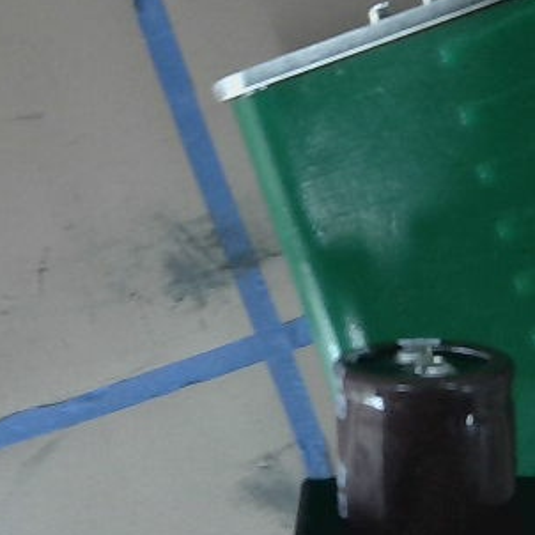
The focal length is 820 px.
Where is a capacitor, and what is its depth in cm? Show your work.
Pixel: (426, 408)
Opposite edges: (339, 500), (512, 495)
Size in the image = sqrt((512 - 339)^2 + (500 - 495)^2) = 173 px
Physical size ≈ 2.9 cm
Depth = focal length * physical size / size in the image = 820 * 2.9 / 173 = 13.7 cm
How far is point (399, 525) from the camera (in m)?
0.133
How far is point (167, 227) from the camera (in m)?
0.287
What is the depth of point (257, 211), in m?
0.284
